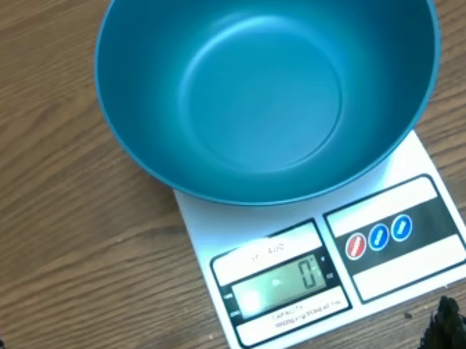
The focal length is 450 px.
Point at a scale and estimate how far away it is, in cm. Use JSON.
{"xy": [314, 262], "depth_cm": 26.4}
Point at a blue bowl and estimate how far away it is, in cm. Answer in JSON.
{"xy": [270, 39], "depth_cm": 29.1}
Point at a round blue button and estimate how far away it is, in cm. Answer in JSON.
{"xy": [378, 237], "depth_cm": 26.3}
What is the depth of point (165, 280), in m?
0.292
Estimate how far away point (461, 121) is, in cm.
29.6
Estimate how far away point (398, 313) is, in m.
0.265
